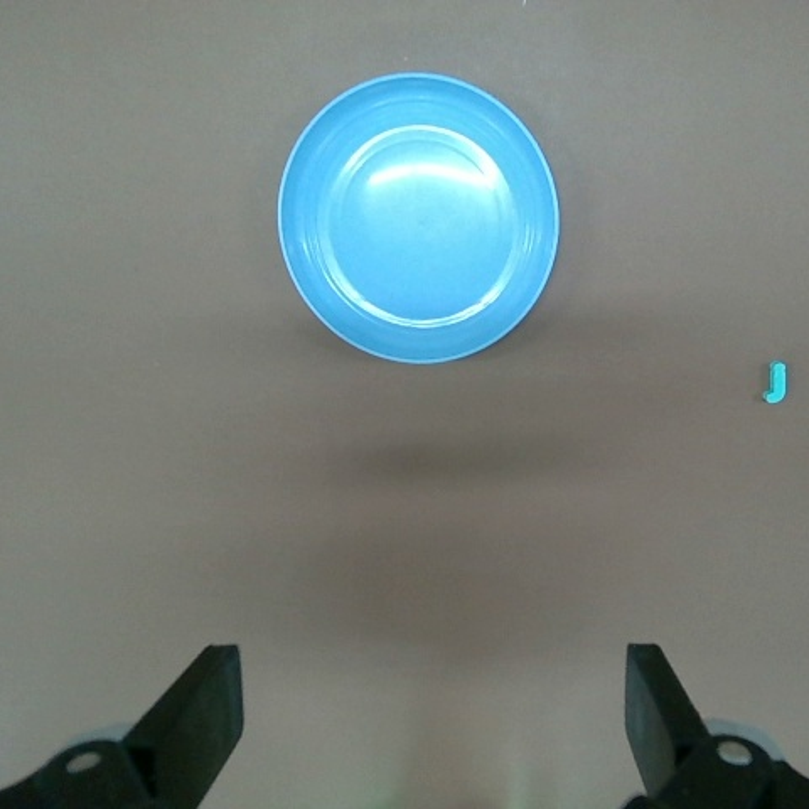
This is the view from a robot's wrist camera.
The blue plate @ column 417, row 201 has a depth from the camera of 47.5 cm.
The physical width of the blue plate @ column 417, row 201 comes out to 19.9 cm.
